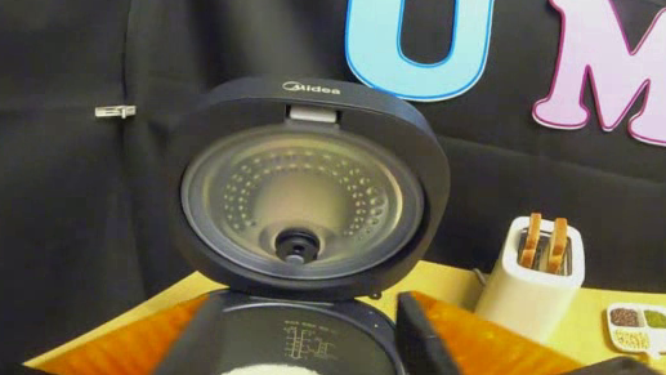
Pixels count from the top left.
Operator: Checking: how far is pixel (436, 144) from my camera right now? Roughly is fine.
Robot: approx. 28 cm
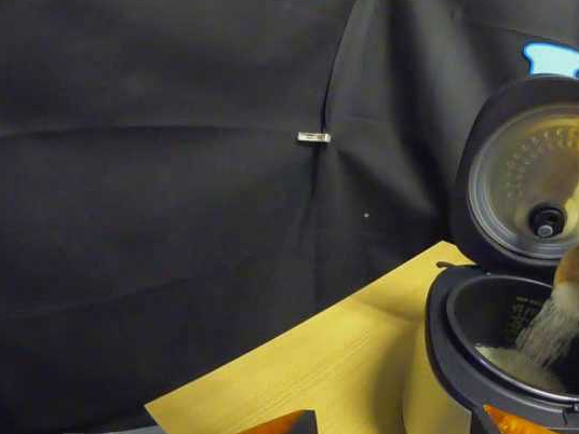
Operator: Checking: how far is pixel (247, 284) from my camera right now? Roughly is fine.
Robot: approx. 92 cm
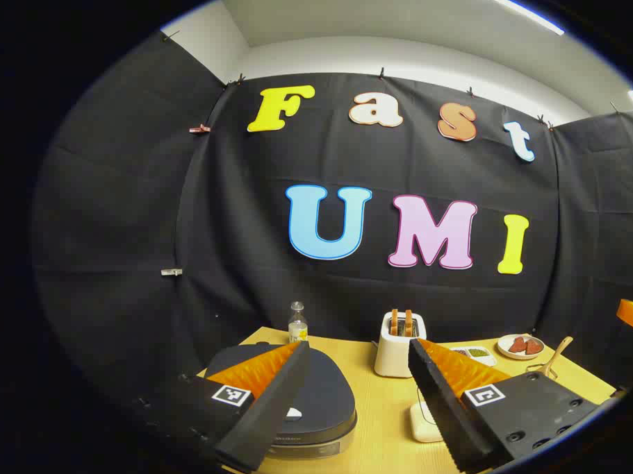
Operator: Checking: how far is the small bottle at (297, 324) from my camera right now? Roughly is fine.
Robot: approx. 66 cm
